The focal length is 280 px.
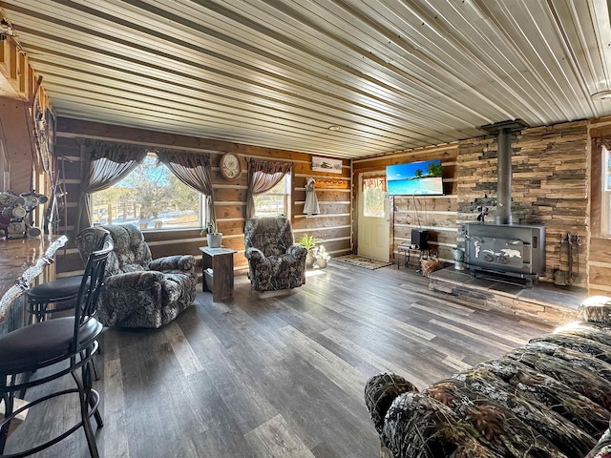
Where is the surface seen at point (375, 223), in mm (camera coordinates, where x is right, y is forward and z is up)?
(1622, 6465, 121)

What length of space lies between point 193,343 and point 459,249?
167 inches

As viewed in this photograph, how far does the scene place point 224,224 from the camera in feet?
16.3

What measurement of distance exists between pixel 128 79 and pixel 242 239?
10.2 ft

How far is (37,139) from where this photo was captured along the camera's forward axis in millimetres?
2451

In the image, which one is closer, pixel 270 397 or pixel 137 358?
pixel 270 397

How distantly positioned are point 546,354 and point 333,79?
254 cm

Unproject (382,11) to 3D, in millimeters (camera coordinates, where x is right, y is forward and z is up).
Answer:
(457, 1663, 1292)

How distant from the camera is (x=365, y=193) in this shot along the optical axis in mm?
6711

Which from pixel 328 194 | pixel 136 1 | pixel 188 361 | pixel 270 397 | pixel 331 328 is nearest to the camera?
pixel 136 1

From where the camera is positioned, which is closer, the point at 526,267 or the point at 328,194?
the point at 526,267

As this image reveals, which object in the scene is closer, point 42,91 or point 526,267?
point 42,91

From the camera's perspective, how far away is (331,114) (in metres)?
3.49

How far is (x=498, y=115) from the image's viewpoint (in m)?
3.59

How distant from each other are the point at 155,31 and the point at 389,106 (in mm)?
2399

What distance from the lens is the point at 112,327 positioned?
118 inches

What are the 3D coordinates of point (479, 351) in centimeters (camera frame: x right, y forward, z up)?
(157, 252, -111)

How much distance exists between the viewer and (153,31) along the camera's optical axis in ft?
6.15

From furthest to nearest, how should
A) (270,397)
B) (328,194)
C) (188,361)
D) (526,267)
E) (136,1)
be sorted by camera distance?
(328,194) > (526,267) > (188,361) > (270,397) > (136,1)

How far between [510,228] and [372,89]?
9.05 ft

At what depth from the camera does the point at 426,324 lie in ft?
10.1

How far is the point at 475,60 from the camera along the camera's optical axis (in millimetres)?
2197

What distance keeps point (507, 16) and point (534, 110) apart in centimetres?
223
